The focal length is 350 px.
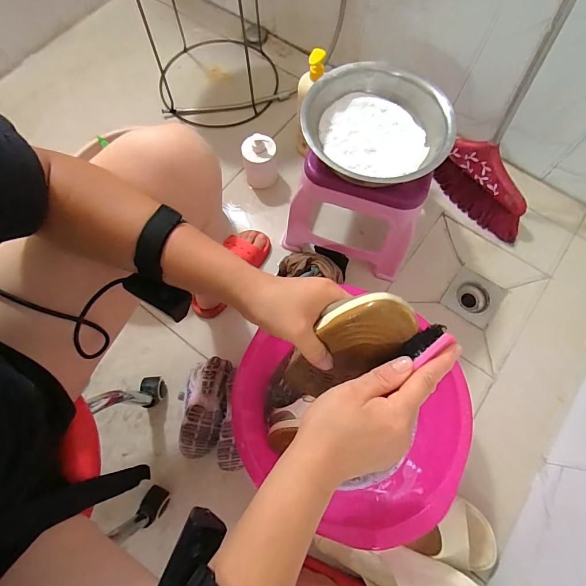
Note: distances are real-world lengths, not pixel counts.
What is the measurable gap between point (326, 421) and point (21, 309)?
0.35 m

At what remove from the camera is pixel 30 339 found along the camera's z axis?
40.2 centimetres

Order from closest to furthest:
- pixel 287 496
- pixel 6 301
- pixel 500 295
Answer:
pixel 287 496 → pixel 6 301 → pixel 500 295

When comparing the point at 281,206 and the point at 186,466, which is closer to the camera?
the point at 186,466

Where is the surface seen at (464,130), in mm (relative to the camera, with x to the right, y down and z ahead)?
(470, -447, 975)

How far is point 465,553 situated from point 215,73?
129.8 centimetres

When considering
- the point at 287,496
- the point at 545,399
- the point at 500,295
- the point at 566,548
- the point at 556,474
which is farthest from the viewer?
the point at 500,295

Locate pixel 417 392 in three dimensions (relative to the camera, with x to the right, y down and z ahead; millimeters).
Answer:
(99, 80, 283)

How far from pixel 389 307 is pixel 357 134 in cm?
47.6

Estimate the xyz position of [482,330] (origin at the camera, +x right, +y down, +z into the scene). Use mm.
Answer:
(443, 88, 831)

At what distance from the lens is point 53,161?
0.32m

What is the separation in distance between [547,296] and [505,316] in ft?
0.38

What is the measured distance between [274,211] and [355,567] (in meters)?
0.77

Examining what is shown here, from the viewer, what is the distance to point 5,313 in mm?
383

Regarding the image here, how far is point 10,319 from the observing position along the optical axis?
385 millimetres

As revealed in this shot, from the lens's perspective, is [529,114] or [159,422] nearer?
[159,422]

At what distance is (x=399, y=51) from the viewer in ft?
2.85

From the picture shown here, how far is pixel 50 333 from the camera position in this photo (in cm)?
41.3

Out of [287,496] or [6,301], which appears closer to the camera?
[287,496]

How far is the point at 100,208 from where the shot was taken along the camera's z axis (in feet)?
1.04

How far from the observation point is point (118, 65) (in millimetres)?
1081

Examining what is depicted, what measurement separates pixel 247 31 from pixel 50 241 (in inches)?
41.45

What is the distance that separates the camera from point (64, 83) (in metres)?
1.13
